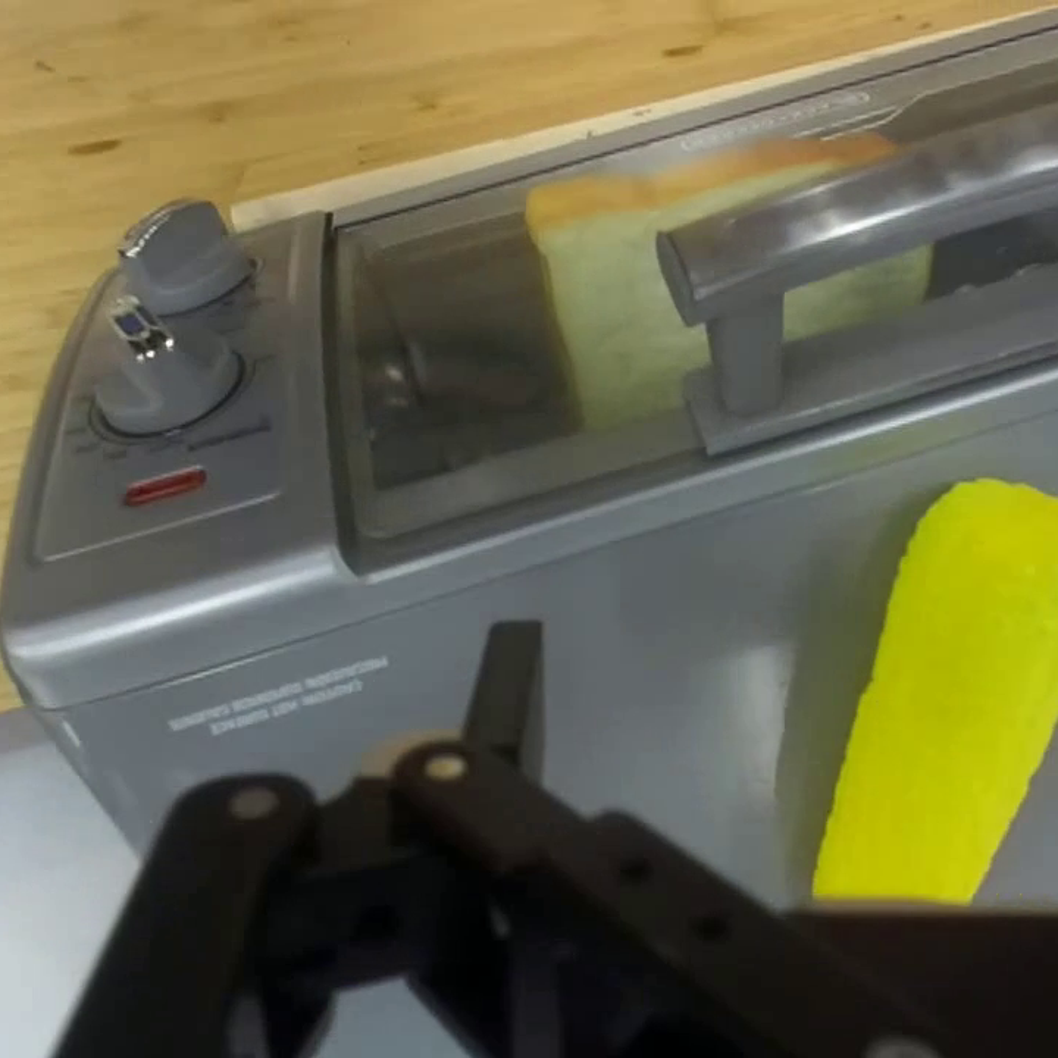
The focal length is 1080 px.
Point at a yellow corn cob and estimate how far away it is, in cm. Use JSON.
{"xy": [1005, 589], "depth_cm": 22.1}
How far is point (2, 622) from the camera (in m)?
0.234
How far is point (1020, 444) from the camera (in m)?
0.247
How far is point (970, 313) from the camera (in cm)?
24.5
